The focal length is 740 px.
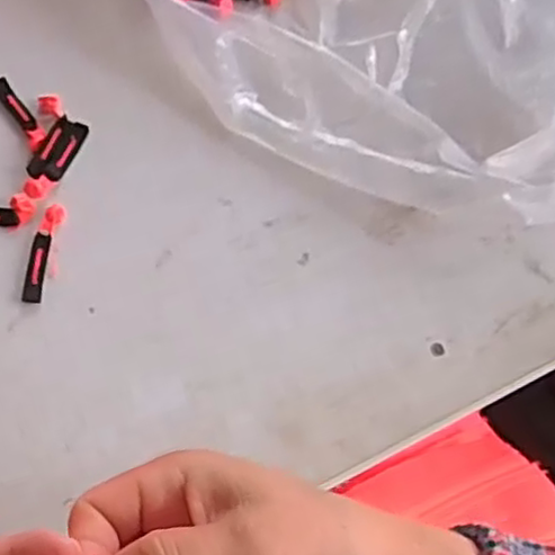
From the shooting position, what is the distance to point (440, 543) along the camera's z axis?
27.3 cm

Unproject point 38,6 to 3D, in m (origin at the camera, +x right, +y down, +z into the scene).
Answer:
(-0.175, -0.193, 0.555)

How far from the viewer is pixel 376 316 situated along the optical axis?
490 millimetres

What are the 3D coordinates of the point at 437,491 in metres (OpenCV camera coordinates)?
(0.098, 0.135, 0.469)

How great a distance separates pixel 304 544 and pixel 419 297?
0.284 m

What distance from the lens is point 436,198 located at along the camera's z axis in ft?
1.683

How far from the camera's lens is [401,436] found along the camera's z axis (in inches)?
18.24

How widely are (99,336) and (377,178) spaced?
209 mm

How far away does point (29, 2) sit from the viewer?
1.820 ft

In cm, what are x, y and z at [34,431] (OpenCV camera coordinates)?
(-14.7, 9.3, 42.5)

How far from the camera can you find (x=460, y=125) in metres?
0.538

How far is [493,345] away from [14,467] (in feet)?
1.006

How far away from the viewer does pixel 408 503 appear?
45.0 centimetres

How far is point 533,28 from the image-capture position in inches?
23.60

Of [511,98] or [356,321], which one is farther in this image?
[511,98]

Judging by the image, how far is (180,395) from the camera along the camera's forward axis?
0.448 meters

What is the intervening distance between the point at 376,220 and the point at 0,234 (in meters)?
0.244

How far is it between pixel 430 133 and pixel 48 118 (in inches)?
9.85

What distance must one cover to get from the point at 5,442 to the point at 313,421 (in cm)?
19.0
